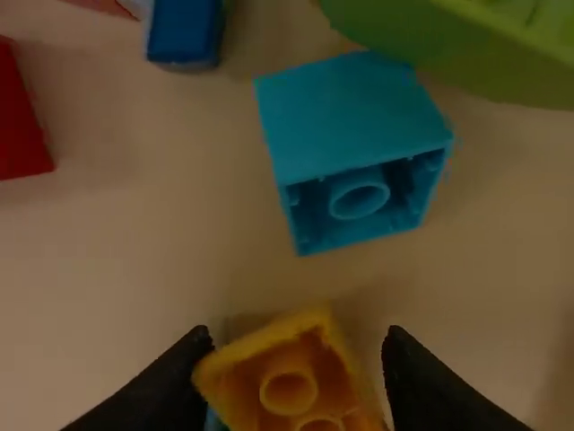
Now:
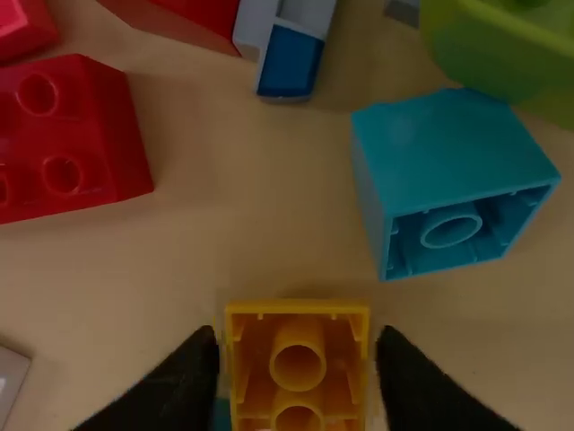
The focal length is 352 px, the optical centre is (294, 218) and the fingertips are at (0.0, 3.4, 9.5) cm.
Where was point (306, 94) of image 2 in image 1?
[205, 59]
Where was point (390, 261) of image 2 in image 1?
[302, 234]
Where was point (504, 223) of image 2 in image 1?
[415, 190]
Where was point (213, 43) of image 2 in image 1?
[98, 3]
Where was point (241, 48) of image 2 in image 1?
[129, 7]
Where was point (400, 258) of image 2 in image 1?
[317, 232]
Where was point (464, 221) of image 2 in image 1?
[371, 190]
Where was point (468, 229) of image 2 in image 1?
[378, 198]
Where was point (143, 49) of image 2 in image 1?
[25, 12]
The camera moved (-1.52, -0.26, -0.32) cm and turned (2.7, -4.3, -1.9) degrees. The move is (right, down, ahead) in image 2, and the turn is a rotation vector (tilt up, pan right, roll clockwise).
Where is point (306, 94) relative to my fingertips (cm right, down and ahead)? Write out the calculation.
Same point in image 1: (205, 59)
Lens distortion: small
Without the rotation = (205, 59) rotated by (-2.7, 4.3, 1.9) degrees = (239, 78)
Parallax in x = 239 - 306 = -67 px
Pixels from centre = 239 - 294 = -55 px
Depth = (focal length * move right - pixels from centre * move ahead) / parallax = (352 * (-1.52) - (-55) * (-0.32)) / (-67) = (-535.04 - 17.6) / (-67) = -552.64 / (-67) = 8.2 cm
Right of the camera = (x - centre x) * depth / focal length = (306 - 294) * 8.2 / 352 = 0.3 cm
Down from the camera = (y - centre y) * depth / focal length = (94 - 218) * 8.2 / 352 = -2.9 cm
From the fingertips = (right, down, depth) - fingertips = (0.3, -2.9, 8.2) - (0.0, 3.4, 9.5) = (0.3, -6.3, -1.3) cm
Would closing now pinch that exact spot? no
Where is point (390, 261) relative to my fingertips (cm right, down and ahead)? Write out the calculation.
Same point in image 1: (302, 234)
Lens distortion: small
Without the rotation = (302, 234) rotated by (-2.7, 4.3, 1.9) degrees = (328, 251)
Parallax in x = 328 - 390 = -62 px
Pixels from centre = 328 - 294 = 34 px
Depth = (focal length * move right - pixels from centre * move ahead) / parallax = (352 * (-1.52) - 34 * (-0.32)) / (-62) = (-535.04 - (-10.88)) / (-62) = -524.16 / (-62) = 8.5 cm
Right of the camera = (x - centre x) * depth / focal length = (390 - 294) * 8.5 / 352 = 2.3 cm
Down from the camera = (y - centre y) * depth / focal length = (261 - 218) * 8.5 / 352 = 1.0 cm
From the fingertips = (right, down, depth) - fingertips = (2.3, 1.0, 8.5) - (0.0, 3.4, 9.5) = (2.3, -2.4, -1.0) cm
Would closing now pinch that exact spot? no
